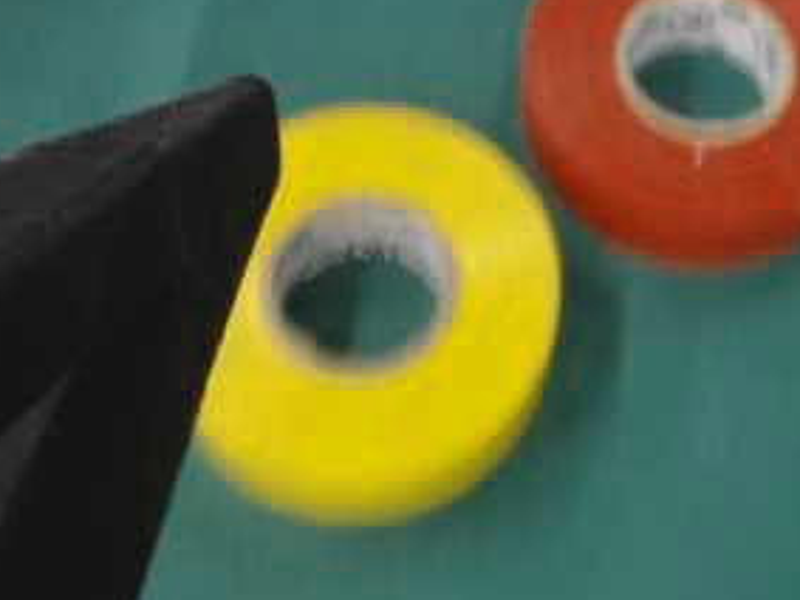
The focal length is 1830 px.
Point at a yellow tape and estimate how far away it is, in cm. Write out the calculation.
Pixel: (334, 440)
Opposite edges: (335, 521), (452, 122)
Size in the image = sqrt((452 - 335)**2 + (521 - 122)**2) = 416 px
Real size ~ 7.7 cm
Depth = focal length * real size / size in the image = 1830 * 7.7 / 416 = 33.9 cm
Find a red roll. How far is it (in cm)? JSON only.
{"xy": [685, 191], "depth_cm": 34.5}
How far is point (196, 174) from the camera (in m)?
0.131
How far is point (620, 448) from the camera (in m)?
0.334
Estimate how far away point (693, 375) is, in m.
0.343
